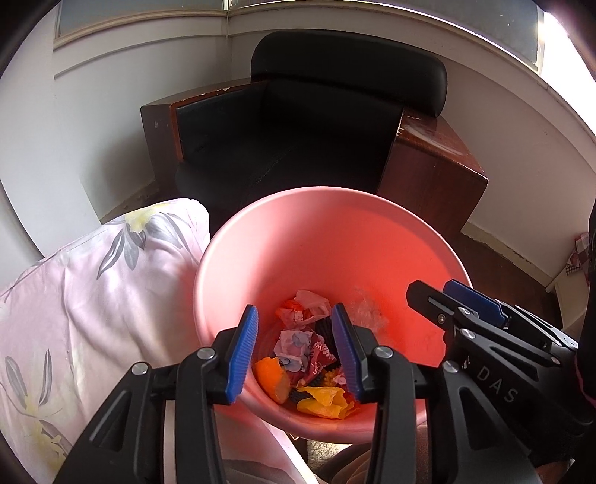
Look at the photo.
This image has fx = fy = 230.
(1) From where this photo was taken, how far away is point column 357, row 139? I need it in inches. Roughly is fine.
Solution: It's 28 in away.
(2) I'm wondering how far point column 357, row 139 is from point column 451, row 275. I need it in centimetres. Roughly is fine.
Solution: Close to 68 cm.
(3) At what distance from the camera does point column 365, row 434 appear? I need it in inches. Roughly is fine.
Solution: I'd estimate 3 in.
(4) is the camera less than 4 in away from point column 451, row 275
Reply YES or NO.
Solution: NO.
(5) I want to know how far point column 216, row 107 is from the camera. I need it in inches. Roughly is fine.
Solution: Estimated at 23 in.
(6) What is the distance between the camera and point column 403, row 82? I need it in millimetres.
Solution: 579 mm.
